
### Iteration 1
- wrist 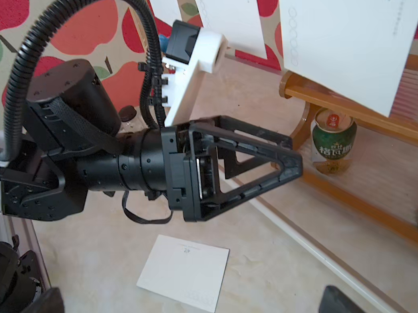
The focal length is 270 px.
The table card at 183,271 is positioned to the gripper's left.
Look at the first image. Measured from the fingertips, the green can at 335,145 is 16 in away.

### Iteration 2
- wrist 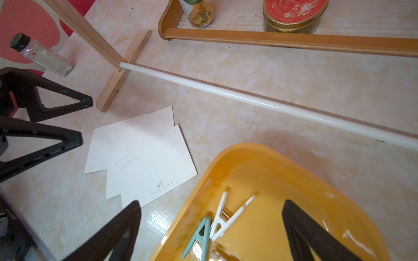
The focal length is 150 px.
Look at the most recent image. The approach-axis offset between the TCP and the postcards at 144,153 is 6 in.
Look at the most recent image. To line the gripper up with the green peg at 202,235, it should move 0 in to the left and 5 in down.
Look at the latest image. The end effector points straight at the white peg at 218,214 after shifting 0 in to the right and 4 in down.
